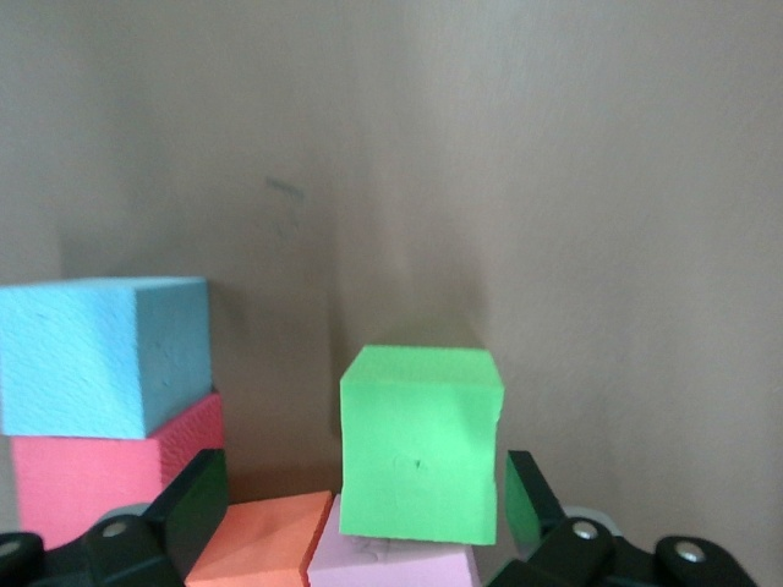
**Question:** Viewed in portrait after an anticlockwise quarter-turn, does the pale pink block at pixel 71,479 lie toward the bottom or top?
**Answer:** bottom

**Question:** Which way should the wrist shift in the image, left or right, to go from hovering above the light blue block at pixel 104,357 to hovering above the green block at pixel 420,406?
**Answer:** right

**Question:** Which way would a fan aimed from the light blue block at pixel 104,357 at the green block at pixel 420,406 push the air, right or left as seen by the camera?
**Answer:** right

